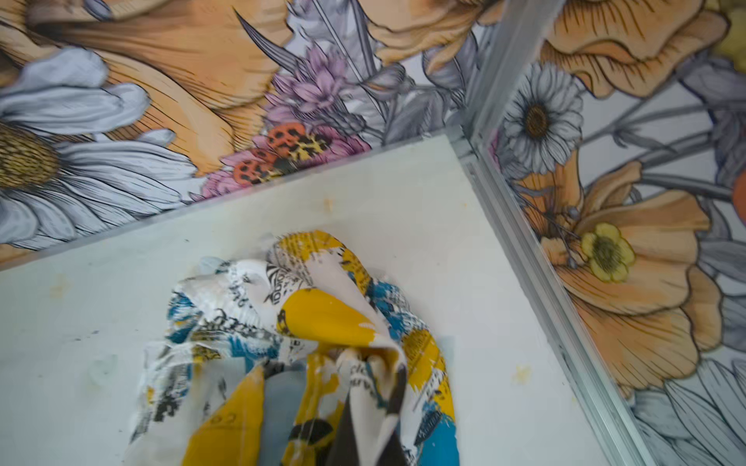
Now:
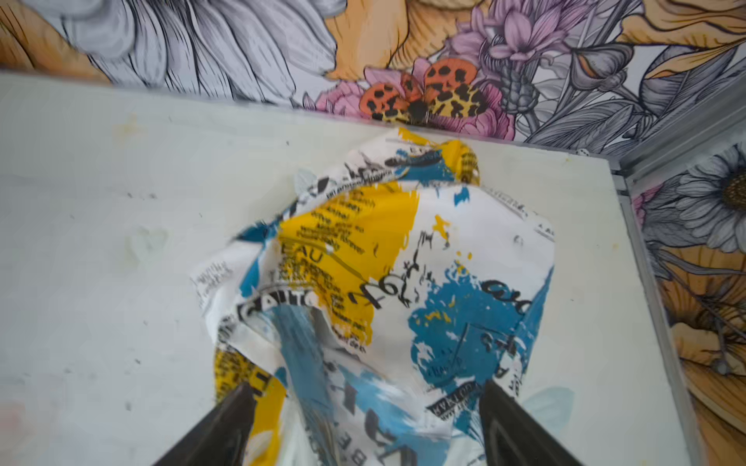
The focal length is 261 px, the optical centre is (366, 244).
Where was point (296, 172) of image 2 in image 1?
[200, 261]
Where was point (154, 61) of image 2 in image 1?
[60, 225]
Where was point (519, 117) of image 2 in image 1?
[361, 134]
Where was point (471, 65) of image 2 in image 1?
[295, 123]
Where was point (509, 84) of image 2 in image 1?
[333, 120]
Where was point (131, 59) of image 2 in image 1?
[43, 231]
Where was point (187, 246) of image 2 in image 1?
[133, 358]
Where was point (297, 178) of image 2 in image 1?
[202, 265]
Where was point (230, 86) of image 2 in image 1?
[129, 214]
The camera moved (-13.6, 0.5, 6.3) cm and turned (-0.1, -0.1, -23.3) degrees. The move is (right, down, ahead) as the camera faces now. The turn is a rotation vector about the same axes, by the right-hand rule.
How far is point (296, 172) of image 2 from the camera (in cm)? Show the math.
Match in image 1: (200, 261)
Lens distortion: small
Corrected for the turn = (200, 261) rotated by (0.1, 0.1, 23.3) degrees = (208, 194)
Parallax in x = 208 - 296 = -88 px
Pixels from centre = 208 - 366 = -158 px
Depth = (focal length * move right - pixels from centre * move ahead) / parallax = (261 * (-13.6) - (-158) * 6.3) / (-88) = (-3549.6 - (-995.4)) / (-88) = -2554.2 / (-88) = 29.0 cm
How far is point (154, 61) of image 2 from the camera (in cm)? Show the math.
Match in image 1: (60, 225)
Lens distortion: small, but non-square pixels can throw off triangulation
Depth by eye: about 30.2 cm
